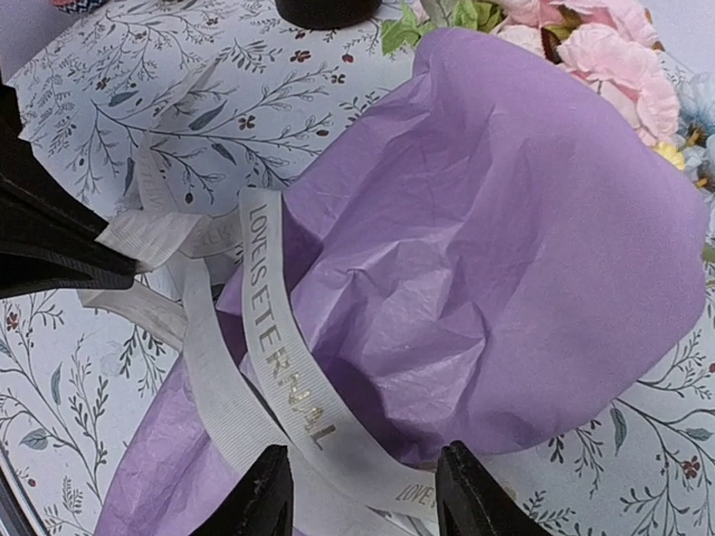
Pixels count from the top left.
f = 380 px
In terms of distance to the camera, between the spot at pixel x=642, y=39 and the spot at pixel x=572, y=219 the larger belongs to the spot at pixel x=642, y=39.
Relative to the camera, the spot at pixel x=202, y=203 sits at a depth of 23 cm.
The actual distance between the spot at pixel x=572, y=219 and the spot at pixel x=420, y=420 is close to 8 cm.
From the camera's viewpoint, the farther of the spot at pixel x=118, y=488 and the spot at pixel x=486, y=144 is the spot at pixel x=118, y=488.
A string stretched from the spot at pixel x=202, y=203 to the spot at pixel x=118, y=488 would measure 17 cm.
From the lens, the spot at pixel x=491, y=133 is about 11 cm away.
